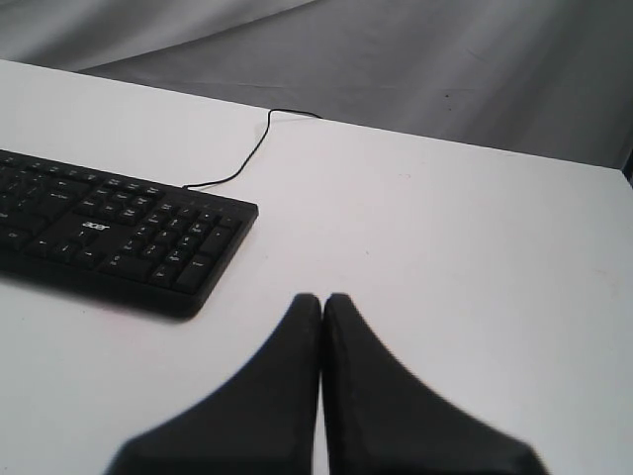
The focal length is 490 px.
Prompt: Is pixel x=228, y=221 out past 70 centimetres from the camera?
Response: no

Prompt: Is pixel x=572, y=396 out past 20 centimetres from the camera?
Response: yes

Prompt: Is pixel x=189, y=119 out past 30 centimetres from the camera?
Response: yes

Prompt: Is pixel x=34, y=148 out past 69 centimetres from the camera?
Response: no

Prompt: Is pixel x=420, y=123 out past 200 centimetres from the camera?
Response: no

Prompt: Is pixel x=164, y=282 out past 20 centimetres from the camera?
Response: yes

